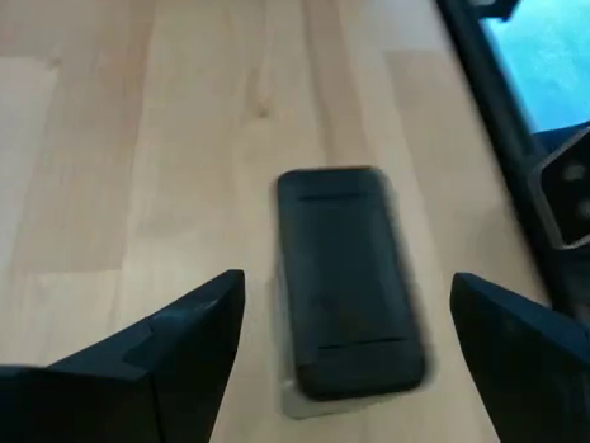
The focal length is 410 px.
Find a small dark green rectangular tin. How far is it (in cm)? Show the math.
Location: (345, 302)
Endpoints: (337, 169), (363, 396)
Span in the image = sqrt((363 - 337)^2 + (396 - 169)^2) = 228 px
Physical span: about 5.7 cm
Distance = focal length * physical span / span in the image = 410 * 5.7 / 228 = 10.2 cm
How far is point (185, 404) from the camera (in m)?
0.07
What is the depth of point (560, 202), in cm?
18.5
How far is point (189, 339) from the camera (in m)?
0.07
